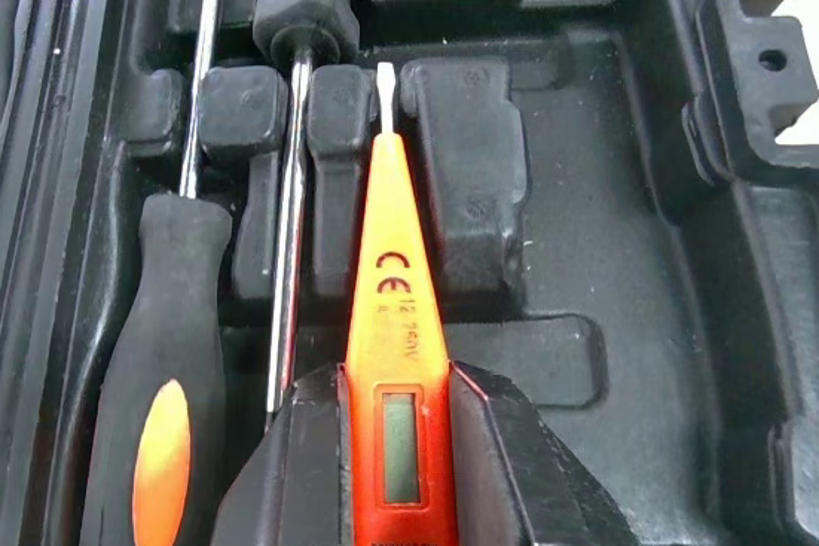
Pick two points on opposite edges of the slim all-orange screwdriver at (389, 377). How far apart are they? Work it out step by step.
Real size: about 1.6 cm
Opposite edges: (347, 379), (448, 376)
Size in pixels = sqrt((448 - 347)^2 + (379 - 376)^2) = 101 px
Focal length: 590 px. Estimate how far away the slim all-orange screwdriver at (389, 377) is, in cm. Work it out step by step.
Depth = focal length * real size / size in pixels = 590 * 1.6 / 101 = 9.3 cm
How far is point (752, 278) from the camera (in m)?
0.10
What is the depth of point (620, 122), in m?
0.13
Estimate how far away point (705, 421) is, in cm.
11.2
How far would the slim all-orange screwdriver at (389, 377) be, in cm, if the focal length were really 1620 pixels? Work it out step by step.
Depth = focal length * real size / size in pixels = 1620 * 1.6 / 101 = 25.7 cm
